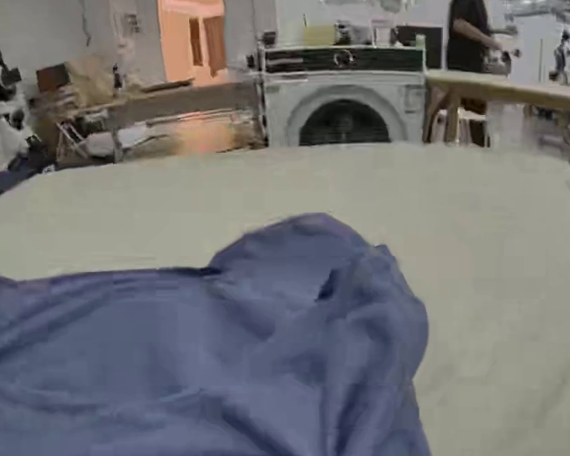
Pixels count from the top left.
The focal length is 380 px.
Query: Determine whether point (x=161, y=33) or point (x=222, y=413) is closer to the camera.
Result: point (x=222, y=413)
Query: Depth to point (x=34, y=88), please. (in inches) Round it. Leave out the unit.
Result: 181
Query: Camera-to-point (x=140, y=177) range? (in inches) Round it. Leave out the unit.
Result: 37
